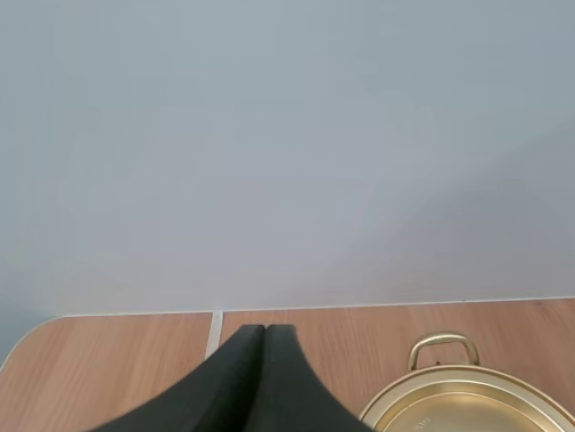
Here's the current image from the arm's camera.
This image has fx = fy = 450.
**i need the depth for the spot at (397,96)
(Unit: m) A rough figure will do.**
approximately 0.31m

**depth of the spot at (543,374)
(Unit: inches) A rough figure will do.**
approximately 15in

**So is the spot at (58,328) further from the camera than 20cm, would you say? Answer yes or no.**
yes

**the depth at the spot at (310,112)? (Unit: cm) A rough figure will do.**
approximately 32cm

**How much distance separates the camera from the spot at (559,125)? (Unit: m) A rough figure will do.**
approximately 0.32m

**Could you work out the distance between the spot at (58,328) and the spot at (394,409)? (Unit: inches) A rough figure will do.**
approximately 15in

